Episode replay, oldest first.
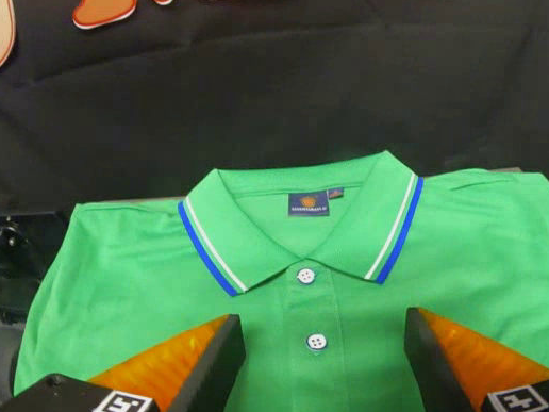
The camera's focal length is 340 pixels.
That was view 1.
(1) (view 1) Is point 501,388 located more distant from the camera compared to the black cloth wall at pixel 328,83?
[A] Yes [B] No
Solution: [B]
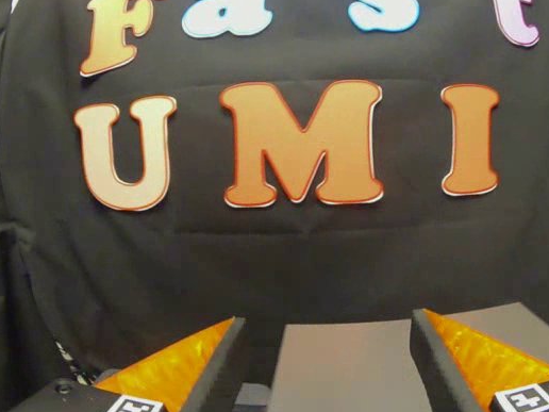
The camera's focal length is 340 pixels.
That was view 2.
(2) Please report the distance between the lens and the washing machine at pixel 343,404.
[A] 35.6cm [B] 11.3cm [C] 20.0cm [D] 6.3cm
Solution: [A]
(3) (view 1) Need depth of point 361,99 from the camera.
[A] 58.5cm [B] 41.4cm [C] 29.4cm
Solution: [A]
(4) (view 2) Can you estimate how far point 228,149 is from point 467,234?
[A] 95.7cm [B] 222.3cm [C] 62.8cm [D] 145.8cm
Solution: [C]
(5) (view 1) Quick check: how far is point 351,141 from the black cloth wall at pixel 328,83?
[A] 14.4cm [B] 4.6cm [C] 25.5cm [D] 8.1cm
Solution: [A]
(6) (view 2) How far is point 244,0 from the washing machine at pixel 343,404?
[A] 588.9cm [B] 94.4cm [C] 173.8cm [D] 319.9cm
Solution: [B]
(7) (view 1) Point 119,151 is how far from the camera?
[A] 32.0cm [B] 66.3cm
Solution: [B]
